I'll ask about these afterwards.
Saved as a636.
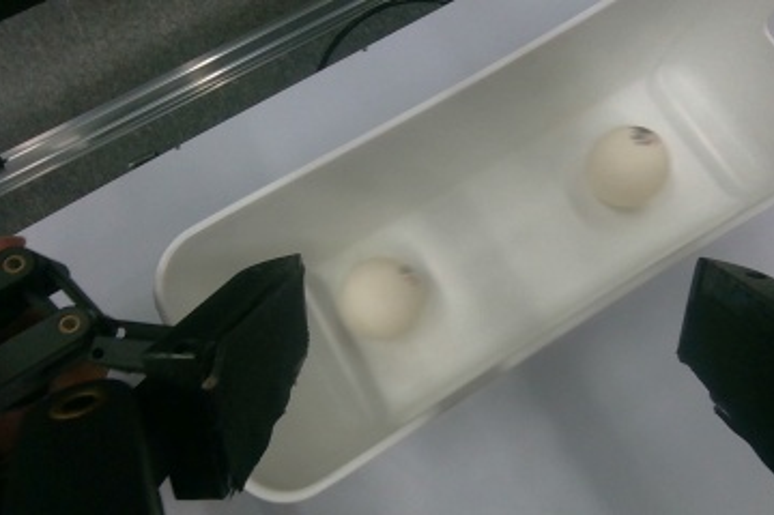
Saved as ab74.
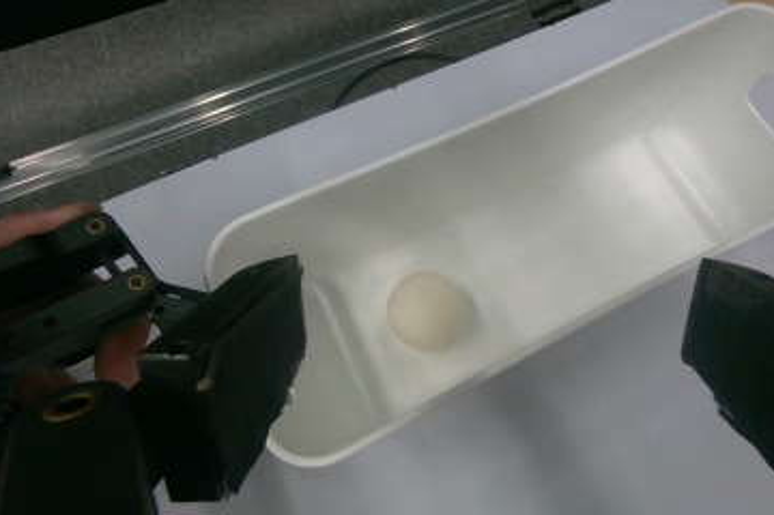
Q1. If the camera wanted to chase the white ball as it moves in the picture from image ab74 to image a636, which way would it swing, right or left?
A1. right

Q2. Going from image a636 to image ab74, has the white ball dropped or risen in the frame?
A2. dropped

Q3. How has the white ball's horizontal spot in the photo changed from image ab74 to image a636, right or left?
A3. right

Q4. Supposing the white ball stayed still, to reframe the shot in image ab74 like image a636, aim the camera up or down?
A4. down

